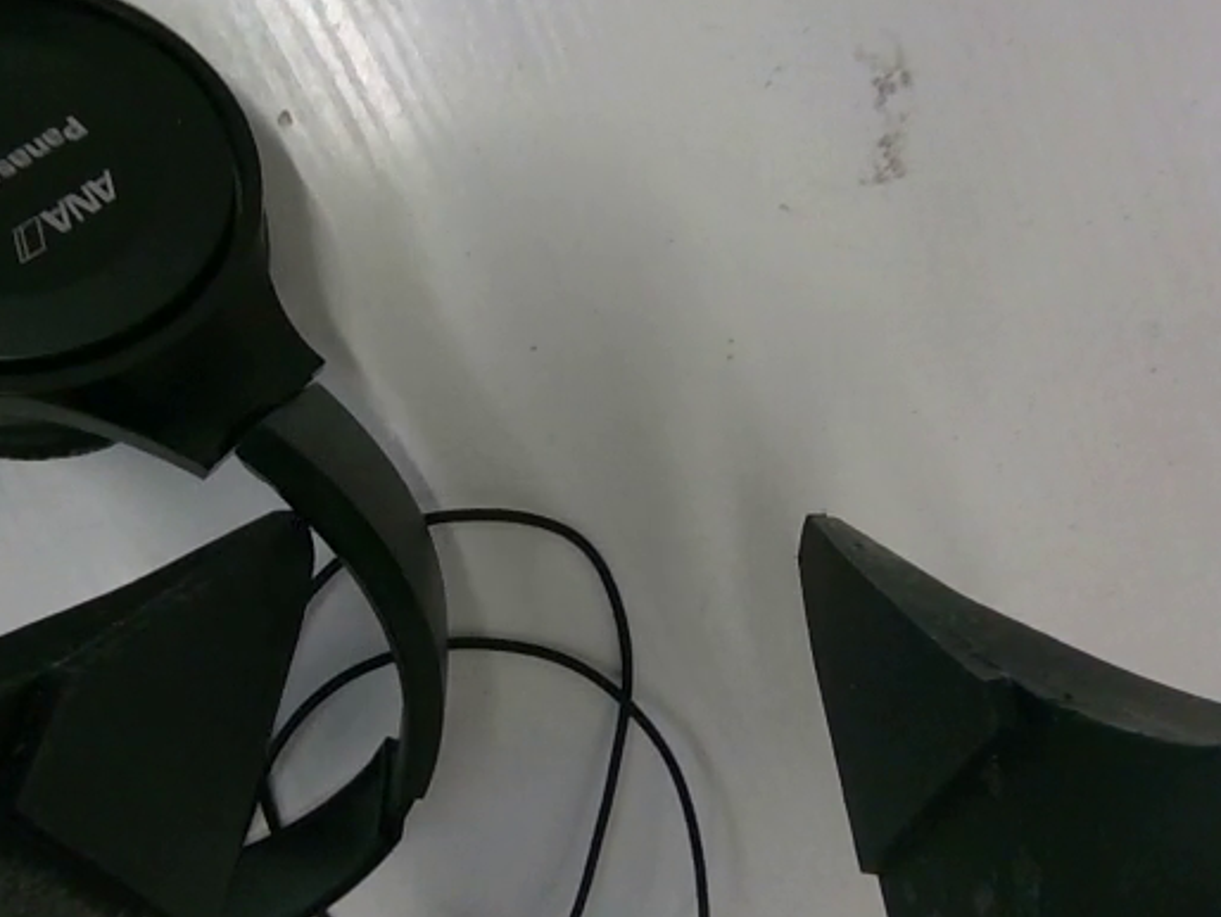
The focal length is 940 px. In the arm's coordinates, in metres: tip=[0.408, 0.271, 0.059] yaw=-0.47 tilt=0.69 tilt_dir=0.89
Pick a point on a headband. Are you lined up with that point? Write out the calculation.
Headband: pixel (369, 566)
Where the gripper would land, going straight down: (523, 471)
Gap right in the picture ≈ -0.028 m
Gap up in the picture ≈ -0.002 m
Picture right, in the arm's axes = (cos(yaw), sin(yaw)) = (cos(-0.47), sin(-0.47)) = (0.892, -0.453)
Picture up, in the arm's axes = (-sin(yaw), cos(yaw)) = (0.453, 0.892)
Move = gap right × picture right + gap up × picture up = -0.028 × (0.892, -0.453) + (-0.002) × (0.453, 0.892) = (-0.026, 0.011) m
Target = tip + move = (0.408, 0.271) + (-0.026, 0.011) = (0.382, 0.282) m
Length of the move = √((-0.026)² + 0.011²) = 0.028 m
Lined up (within 0.02 m)? 0.028 ≥ 0.02, so no
